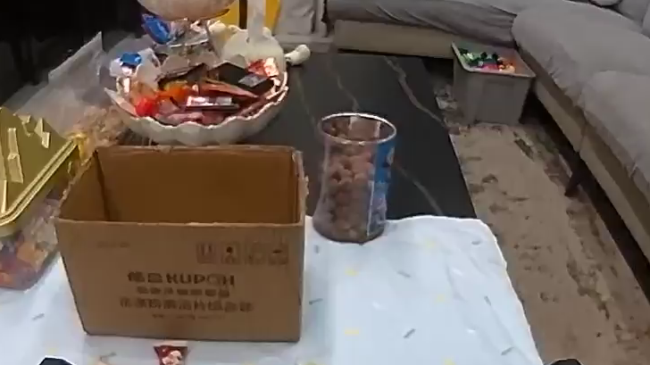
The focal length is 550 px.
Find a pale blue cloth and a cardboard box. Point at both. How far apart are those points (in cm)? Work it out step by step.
Pale blue cloth: at (418, 311), depth ≈ 59.8 cm
Cardboard box: at (175, 243), depth ≈ 47.7 cm
Difference in the image plane ≈ 25.5 cm
Depth difference = 59.8 − 47.7 = 12.1 cm
Distance = √(difference in the image plane² + depth difference²) = √(25.5² + 12.1²) = 28.2 cm
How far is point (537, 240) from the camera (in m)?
1.367
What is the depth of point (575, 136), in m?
1.504
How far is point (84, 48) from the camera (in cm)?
83.9
